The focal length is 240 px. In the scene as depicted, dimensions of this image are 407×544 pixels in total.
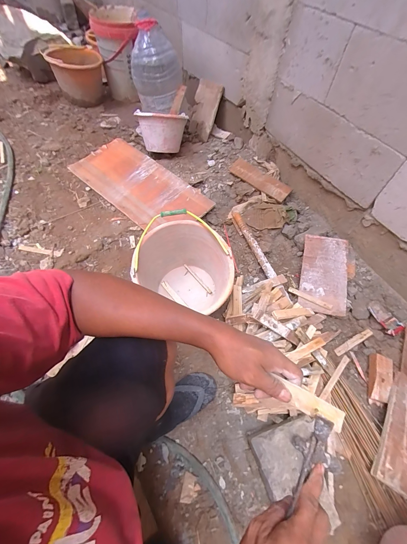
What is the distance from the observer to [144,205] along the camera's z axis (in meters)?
1.070

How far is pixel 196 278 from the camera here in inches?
36.29

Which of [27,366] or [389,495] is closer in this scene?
[27,366]

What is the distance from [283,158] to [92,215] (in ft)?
3.066

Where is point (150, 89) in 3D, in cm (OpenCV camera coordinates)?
(-30.0, -102.2, 133.4)

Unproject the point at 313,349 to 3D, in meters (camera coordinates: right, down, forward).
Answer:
(0.314, 0.222, 0.677)

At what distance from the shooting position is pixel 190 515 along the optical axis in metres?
0.632

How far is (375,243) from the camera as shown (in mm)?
905

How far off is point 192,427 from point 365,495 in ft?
1.616

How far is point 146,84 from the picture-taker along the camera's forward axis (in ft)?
4.268

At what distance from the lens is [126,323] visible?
306 millimetres

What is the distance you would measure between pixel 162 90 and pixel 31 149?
0.803 meters

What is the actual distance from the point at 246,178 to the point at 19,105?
1.599 m

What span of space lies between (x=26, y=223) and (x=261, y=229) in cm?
102.2

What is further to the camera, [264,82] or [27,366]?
[264,82]

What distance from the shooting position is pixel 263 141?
1.215m

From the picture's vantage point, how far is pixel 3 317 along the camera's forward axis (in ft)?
0.789

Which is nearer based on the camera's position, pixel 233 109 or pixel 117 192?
pixel 117 192

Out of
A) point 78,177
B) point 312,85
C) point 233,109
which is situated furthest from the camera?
point 233,109

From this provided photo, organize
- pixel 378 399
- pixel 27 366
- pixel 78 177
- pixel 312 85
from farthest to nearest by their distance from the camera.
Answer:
pixel 78 177 → pixel 312 85 → pixel 378 399 → pixel 27 366

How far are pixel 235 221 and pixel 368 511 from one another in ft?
3.325

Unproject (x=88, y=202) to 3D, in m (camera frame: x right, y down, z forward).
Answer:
(-0.532, -0.319, 1.099)

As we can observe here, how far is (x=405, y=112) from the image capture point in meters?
0.645
